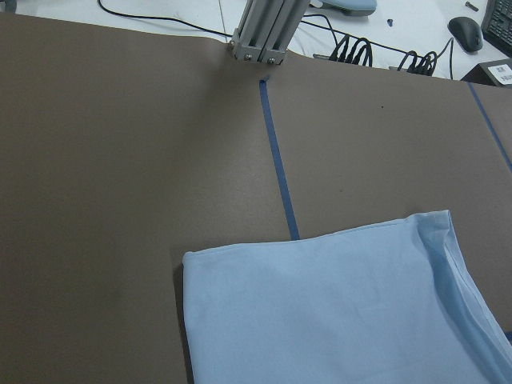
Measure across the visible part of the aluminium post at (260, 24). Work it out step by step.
True size: about 6.6 cm
Edges: (241, 16), (291, 37)
Size in the image = sqrt((291 - 241)^2 + (37 - 16)^2) = 54 px
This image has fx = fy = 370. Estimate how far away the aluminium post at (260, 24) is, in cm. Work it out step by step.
Distance = focal length * true size / size in the image = 370 * 6.6 / 54 = 45.2 cm
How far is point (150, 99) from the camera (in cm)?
40.8
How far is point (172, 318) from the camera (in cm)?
31.3
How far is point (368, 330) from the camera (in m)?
0.366
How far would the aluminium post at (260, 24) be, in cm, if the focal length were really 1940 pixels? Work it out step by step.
Distance = focal length * true size / size in the image = 1940 * 6.6 / 54 = 237.1 cm
